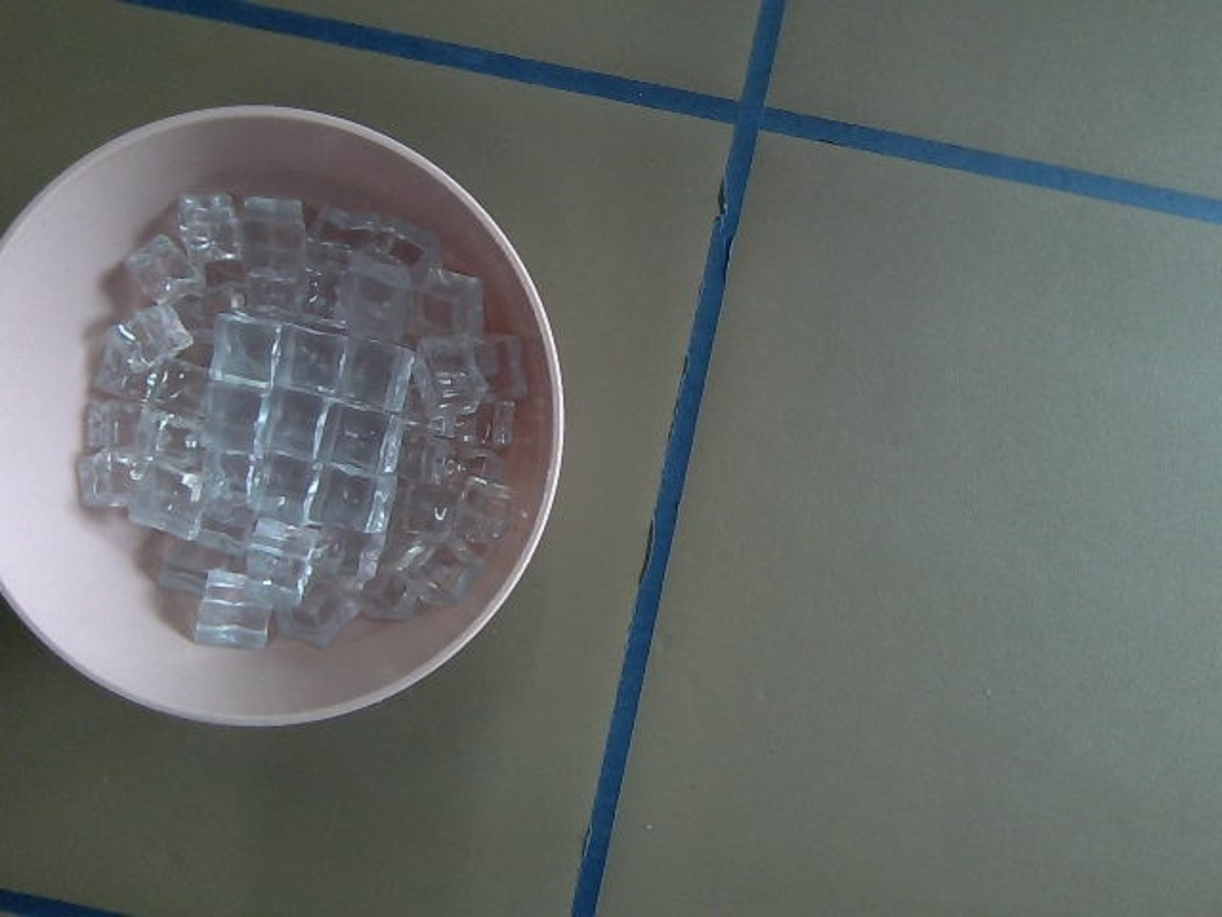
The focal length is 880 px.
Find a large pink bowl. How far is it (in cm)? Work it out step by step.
Pixel: (73, 577)
Endpoints: (281, 109), (281, 723)
Apparent size = 723 - 109 = 614 px
Real size ≈ 20.1 cm
Depth = focal length · real size / apparent size = 880 · 20.1 / 614 = 28.8 cm
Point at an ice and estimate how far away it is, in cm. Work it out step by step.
Pixel: (235, 610)
Endpoints: (229, 647), (239, 573)
Apparent size = √((239 - 229)² + (647 - 573)²) = 75 px
Real size ≈ 2.8 cm
Depth = focal length · real size / apparent size = 880 · 2.8 / 75 = 32.9 cm
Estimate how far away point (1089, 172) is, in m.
0.377
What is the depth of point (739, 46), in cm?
37.8
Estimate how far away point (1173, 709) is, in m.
0.381
